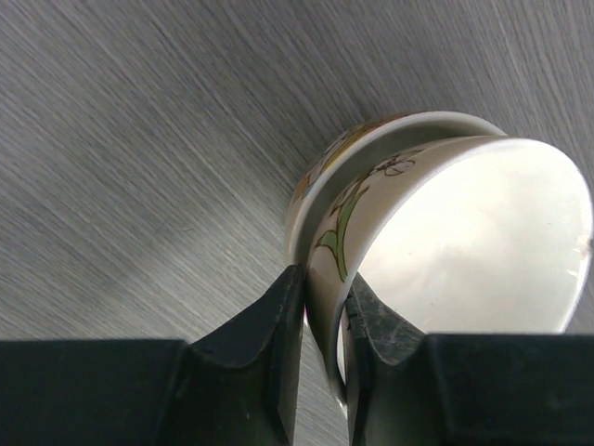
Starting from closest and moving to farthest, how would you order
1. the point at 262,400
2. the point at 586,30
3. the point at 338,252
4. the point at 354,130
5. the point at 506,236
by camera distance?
1. the point at 262,400
2. the point at 338,252
3. the point at 506,236
4. the point at 354,130
5. the point at 586,30

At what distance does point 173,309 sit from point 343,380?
0.418ft

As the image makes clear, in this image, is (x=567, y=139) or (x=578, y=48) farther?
(x=567, y=139)

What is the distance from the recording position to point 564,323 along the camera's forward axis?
0.504 ft

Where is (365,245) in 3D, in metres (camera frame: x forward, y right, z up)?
(0.108, 0.019, -0.006)

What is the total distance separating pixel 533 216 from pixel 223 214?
14.1 centimetres

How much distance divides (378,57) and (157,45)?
99 mm

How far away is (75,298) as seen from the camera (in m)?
0.206

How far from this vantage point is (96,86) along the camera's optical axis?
17.1 centimetres

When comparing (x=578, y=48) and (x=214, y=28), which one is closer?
(x=214, y=28)

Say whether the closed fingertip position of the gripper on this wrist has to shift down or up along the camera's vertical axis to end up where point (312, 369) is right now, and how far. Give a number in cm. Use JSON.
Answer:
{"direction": "down", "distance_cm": 7.7}

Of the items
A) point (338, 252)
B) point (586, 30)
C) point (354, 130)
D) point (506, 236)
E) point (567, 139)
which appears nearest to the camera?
point (338, 252)

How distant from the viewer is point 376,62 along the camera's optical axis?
192 millimetres

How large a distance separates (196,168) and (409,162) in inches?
4.35

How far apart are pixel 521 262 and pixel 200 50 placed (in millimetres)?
163

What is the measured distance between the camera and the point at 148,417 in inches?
1.25

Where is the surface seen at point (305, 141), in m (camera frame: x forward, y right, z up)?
(0.200, 0.005, 0.040)

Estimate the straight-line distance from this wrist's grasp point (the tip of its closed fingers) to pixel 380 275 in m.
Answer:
0.040

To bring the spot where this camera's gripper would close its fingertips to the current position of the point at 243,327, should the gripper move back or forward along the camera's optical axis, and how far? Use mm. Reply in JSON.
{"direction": "back", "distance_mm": 63}

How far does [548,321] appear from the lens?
0.157 m

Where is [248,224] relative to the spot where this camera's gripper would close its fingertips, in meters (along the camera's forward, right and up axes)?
(0.062, -0.034, 0.018)

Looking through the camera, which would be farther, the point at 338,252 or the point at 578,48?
the point at 578,48

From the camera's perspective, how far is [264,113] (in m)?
0.190

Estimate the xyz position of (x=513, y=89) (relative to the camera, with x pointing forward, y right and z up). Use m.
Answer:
(0.214, 0.121, 0.074)

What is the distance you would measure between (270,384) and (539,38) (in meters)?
0.231

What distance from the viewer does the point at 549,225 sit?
0.147 meters

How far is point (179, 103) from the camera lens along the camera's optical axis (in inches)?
7.10
